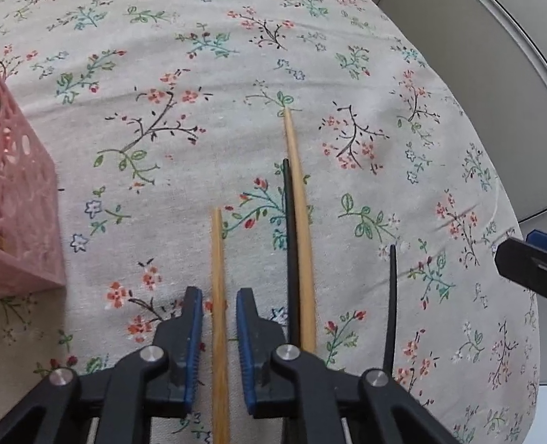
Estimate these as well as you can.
Q1. Are the camera and the spot at (x=383, y=262) separated by more than 2 inches?
A1. Yes

Q2. How much distance separates the camera from the spot at (x=266, y=260)?
A2. Approx. 5.4 inches

Q3. am i right that the spot at (x=461, y=251) is further from camera than the spot at (x=55, y=162)
A3. Yes

Q4. Identify the one closer to the camera: the spot at (x=341, y=388) or the spot at (x=225, y=159).
A4. The spot at (x=341, y=388)

